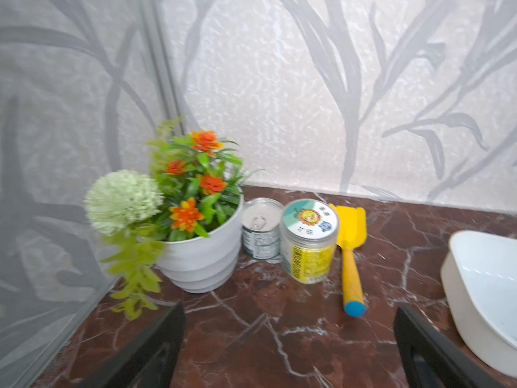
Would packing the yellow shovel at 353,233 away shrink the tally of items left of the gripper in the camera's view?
No

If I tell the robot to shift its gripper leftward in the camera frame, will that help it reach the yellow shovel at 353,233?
No

